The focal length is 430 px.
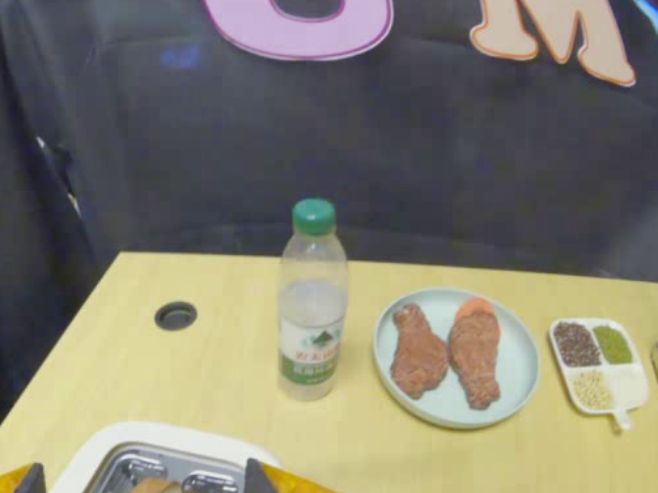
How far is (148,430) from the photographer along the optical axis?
194 mm

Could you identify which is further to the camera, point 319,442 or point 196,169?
point 196,169

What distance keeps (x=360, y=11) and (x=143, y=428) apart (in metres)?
0.609

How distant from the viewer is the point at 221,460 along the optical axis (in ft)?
0.618

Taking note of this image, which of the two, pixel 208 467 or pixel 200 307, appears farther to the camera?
pixel 200 307

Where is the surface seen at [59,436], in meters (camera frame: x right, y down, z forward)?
(-0.256, 0.221, 0.326)

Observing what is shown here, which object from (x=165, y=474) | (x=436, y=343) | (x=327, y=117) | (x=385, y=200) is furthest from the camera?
(x=385, y=200)

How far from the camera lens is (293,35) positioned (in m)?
0.542

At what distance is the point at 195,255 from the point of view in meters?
0.671

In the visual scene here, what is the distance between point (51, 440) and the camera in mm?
319

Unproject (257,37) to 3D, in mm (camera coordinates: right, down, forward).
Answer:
(-67, -340, 541)

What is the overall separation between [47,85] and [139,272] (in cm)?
38.5

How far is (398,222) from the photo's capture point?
0.711m

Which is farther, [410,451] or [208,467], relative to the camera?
[410,451]

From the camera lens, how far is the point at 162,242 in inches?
28.22

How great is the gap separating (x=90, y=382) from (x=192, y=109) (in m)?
0.468

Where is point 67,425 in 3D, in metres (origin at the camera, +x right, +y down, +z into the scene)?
(-0.256, 0.214, 0.342)

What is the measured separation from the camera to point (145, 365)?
44.4 centimetres

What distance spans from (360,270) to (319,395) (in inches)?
10.30

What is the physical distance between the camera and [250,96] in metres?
0.593

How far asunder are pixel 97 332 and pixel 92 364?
6.4cm

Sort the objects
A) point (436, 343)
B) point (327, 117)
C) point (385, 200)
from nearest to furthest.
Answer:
point (436, 343), point (327, 117), point (385, 200)

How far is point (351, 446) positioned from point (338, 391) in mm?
76
